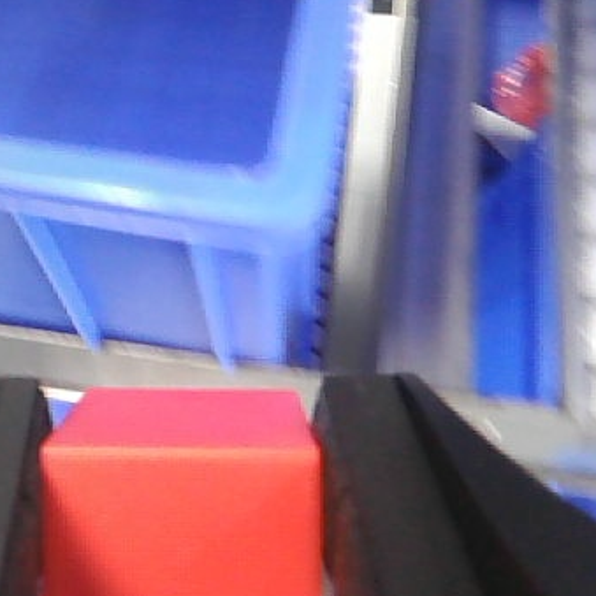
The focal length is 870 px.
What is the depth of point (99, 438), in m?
0.102
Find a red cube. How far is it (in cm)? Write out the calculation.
Location: (183, 493)
Edges: (44, 519), (320, 519)
Size in the image = 320 − 44 = 276 px
Actual size ≈ 3.2 cm
Depth = focal length × actual size ÷ size in the image = 870 × 3.2 ÷ 276 = 10.1 cm
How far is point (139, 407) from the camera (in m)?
0.115
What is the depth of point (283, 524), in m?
0.102
